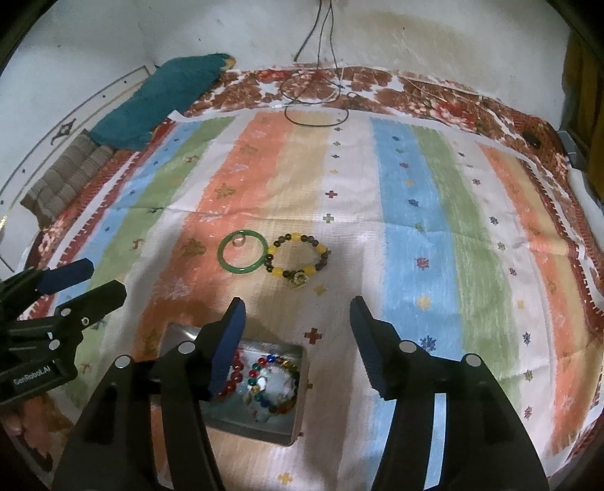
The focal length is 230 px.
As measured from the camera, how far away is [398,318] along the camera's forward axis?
0.248 meters

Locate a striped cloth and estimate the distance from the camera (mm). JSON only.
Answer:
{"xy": [422, 212], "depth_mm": 337}

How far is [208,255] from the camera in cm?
31.3

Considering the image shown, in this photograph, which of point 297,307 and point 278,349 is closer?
point 278,349

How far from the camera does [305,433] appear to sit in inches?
7.07

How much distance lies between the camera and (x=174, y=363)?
6.5 centimetres

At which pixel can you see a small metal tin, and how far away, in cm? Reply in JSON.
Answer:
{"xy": [260, 429], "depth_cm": 18.3}

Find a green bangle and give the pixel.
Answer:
(241,269)

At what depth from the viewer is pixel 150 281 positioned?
0.941 ft

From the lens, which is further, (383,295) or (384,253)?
(384,253)

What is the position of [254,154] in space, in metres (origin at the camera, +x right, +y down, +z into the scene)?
(-0.098, -0.195, 0.453)

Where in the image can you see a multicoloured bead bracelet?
(277,406)

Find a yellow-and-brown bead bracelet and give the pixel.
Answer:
[298, 272]

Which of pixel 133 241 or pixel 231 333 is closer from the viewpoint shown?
pixel 231 333

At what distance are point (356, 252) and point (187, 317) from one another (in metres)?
0.234

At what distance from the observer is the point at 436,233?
312mm

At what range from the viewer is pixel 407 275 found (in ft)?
0.915

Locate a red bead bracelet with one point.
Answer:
[231,382]

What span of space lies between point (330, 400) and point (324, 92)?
2.589 ft

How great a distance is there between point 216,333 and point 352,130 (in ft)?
1.762

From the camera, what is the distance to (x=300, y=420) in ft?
0.581

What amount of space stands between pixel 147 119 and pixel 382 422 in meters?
0.940

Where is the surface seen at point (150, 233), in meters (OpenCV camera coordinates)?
(-0.263, -0.023, 0.344)
